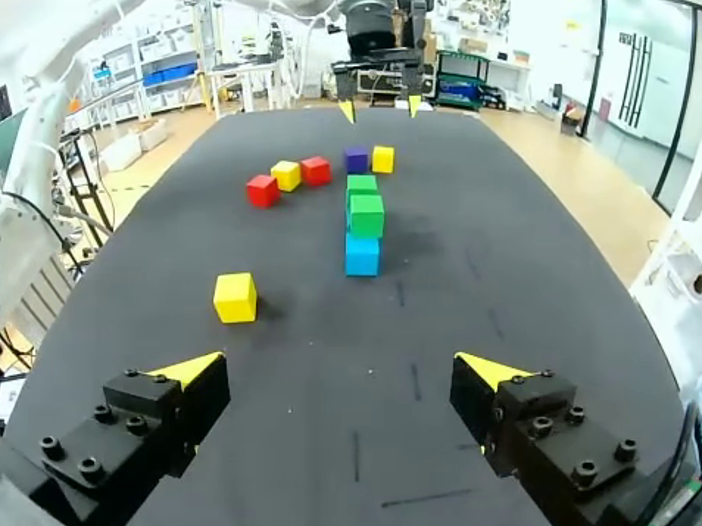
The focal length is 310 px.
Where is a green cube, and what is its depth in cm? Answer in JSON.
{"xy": [365, 208], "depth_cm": 27.9}
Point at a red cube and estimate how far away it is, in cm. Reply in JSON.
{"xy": [261, 189], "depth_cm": 37.3}
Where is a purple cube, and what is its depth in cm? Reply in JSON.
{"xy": [356, 156], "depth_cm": 44.3}
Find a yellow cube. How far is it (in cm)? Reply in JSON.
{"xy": [234, 292], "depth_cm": 24.0}
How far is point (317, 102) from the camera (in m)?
3.591
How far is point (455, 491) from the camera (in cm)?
14.7
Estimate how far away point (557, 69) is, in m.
3.508
